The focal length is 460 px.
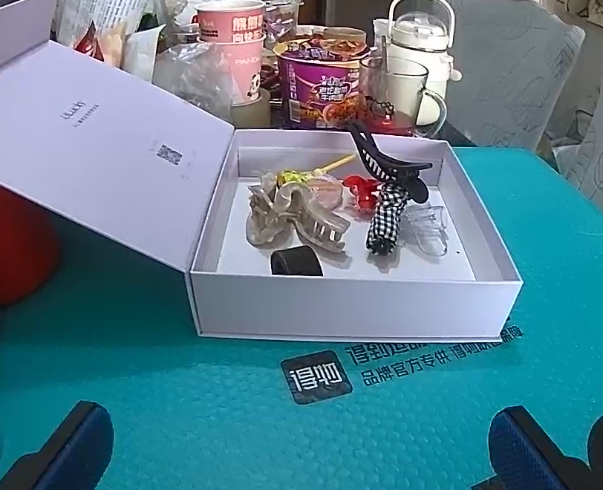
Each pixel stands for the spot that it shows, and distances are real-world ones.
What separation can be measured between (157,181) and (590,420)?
0.337 metres

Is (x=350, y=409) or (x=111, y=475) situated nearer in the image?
(x=111, y=475)

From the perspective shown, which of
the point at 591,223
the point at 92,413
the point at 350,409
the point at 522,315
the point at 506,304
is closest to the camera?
the point at 92,413

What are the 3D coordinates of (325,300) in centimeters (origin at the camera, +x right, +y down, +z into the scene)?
(1.5, 3.3, 27.4)

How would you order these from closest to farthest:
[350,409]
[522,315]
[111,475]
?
[111,475] → [350,409] → [522,315]

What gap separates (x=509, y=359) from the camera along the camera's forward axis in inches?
11.22

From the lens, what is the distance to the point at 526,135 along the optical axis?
718 mm

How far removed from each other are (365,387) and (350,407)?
1.8 cm

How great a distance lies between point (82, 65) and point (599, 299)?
0.501m

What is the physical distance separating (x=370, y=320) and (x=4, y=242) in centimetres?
26.7

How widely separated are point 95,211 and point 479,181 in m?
0.388

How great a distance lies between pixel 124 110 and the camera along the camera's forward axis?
0.339 m

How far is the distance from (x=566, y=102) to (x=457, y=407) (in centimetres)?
205.4

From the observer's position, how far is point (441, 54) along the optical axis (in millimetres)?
555

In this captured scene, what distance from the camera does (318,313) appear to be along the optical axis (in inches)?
11.07

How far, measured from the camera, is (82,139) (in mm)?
287

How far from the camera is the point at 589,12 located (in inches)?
68.44

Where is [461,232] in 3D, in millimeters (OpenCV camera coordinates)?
(140, -13, 384)

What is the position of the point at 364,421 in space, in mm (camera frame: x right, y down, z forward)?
(37, 101, 248)

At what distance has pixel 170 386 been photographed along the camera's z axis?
26.1cm

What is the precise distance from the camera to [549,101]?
67.3 centimetres

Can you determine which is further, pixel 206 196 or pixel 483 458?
pixel 206 196

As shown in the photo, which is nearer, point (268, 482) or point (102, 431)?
point (102, 431)
